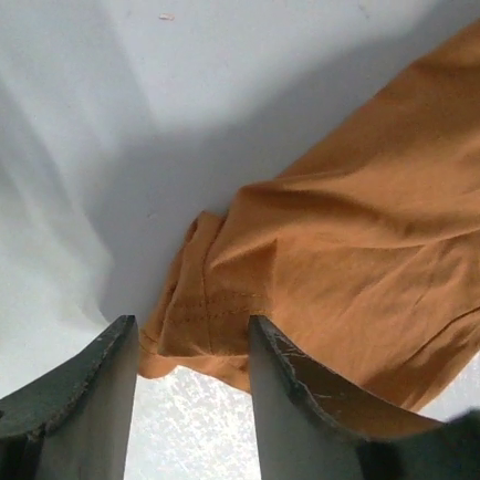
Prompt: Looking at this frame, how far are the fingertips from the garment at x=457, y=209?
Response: I'd put it at 13.0 cm.

